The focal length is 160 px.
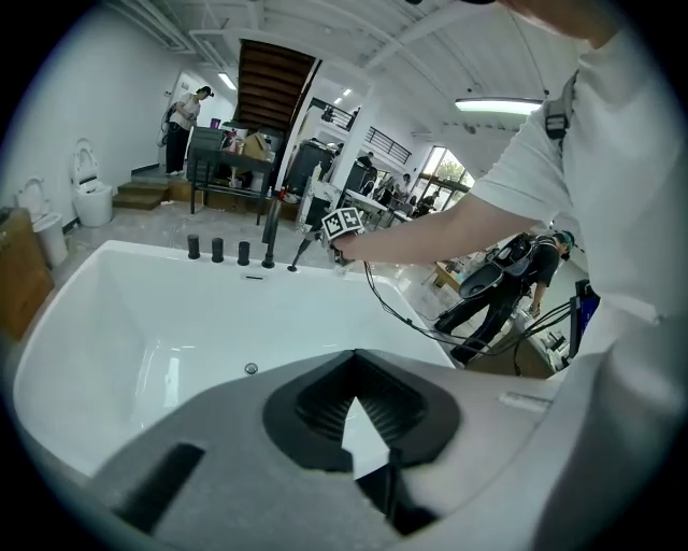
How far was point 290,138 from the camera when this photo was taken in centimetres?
203.6

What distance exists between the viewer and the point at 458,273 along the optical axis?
2.430 metres

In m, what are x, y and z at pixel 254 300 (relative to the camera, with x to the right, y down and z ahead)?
(-0.407, 0.120, 0.635)

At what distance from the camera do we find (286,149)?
6.950 ft

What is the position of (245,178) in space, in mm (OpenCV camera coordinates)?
(-1707, -1565, 2198)

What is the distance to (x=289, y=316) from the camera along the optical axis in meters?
0.738

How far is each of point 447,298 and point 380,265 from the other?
1.506m

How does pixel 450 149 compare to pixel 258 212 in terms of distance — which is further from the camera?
pixel 450 149

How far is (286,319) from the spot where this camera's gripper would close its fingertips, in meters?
0.717

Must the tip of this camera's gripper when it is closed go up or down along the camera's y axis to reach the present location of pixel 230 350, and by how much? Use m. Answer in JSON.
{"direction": "down", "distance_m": 0.327}

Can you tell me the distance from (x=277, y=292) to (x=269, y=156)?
290.4 centimetres

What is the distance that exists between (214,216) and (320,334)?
2.234 meters

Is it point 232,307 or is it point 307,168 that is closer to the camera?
point 232,307

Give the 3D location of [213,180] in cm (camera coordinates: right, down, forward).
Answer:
(-199.6, -136.4, 178.7)

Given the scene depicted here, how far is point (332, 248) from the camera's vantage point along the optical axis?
0.480 m

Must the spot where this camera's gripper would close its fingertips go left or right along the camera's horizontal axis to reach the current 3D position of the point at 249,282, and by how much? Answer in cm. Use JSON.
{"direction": "left", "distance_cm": 40.6}

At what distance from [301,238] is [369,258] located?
2.057m

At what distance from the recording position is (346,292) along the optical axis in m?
0.808

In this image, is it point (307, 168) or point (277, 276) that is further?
point (307, 168)

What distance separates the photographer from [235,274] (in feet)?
1.826

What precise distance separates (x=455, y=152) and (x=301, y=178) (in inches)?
139.83

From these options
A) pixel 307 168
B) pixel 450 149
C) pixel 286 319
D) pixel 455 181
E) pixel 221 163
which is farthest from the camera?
pixel 455 181

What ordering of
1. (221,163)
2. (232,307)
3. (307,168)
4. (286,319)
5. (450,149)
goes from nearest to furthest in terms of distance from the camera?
(232,307), (286,319), (221,163), (307,168), (450,149)

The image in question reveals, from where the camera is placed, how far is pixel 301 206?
237.3 centimetres

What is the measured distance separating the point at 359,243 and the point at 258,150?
252.5 cm

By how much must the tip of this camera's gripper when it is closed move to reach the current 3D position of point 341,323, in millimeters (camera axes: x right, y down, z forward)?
(-47, 203, 693)

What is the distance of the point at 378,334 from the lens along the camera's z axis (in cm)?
79.4
